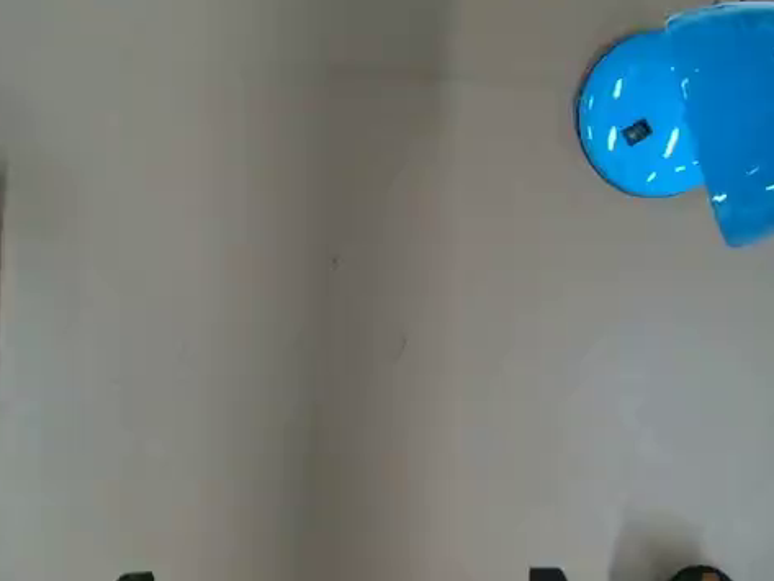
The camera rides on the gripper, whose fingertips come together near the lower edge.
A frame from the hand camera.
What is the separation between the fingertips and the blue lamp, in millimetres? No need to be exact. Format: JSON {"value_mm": 232}
